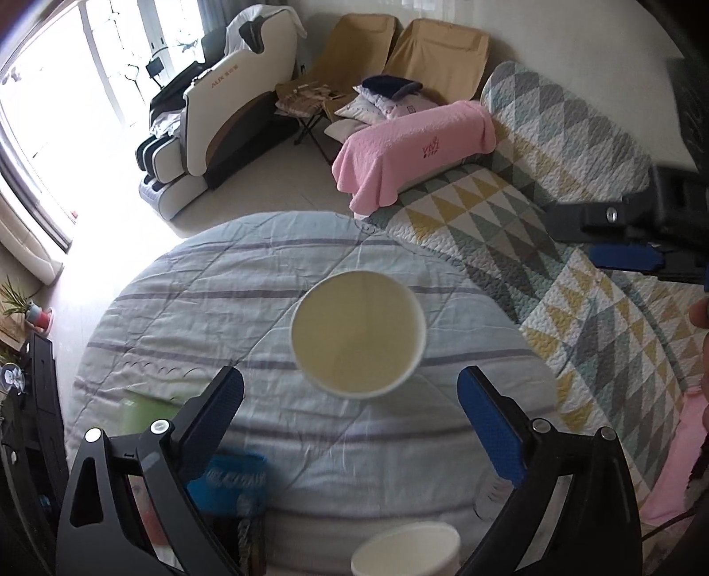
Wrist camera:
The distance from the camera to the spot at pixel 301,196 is 1.40 meters.
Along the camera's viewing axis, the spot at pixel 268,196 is 1.42 meters out.
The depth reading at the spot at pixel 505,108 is 0.70 meters.
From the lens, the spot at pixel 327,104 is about 1.09 meters away.
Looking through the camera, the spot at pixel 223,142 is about 1.29 meters away.
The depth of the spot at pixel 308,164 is 1.54 meters.
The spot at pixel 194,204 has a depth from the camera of 1.45 meters.
